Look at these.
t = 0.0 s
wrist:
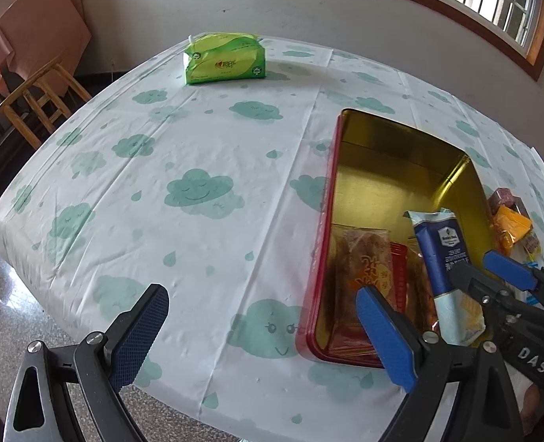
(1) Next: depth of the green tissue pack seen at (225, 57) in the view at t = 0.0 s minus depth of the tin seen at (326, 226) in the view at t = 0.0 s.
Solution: approximately 161 mm
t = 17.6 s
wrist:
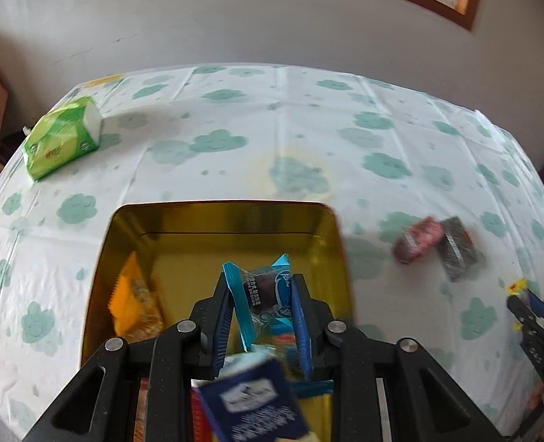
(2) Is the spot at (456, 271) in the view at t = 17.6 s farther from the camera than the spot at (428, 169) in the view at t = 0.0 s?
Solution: no
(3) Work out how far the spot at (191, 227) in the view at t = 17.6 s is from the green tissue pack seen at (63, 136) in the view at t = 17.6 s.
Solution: approximately 252 mm
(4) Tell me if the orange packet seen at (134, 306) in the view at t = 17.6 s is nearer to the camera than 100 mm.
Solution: no
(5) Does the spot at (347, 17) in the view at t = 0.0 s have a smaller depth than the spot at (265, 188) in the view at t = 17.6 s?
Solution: no
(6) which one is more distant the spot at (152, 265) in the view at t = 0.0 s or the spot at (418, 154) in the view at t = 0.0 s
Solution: the spot at (418, 154) in the view at t = 0.0 s
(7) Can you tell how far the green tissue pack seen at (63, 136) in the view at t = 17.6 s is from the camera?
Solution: approximately 228 mm
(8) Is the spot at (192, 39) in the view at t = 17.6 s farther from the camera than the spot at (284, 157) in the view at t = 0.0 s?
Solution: yes
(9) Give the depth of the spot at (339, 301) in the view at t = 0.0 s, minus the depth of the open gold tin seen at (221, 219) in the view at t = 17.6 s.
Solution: -46 mm
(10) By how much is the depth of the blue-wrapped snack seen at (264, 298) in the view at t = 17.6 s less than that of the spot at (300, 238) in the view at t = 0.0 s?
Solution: 92 mm
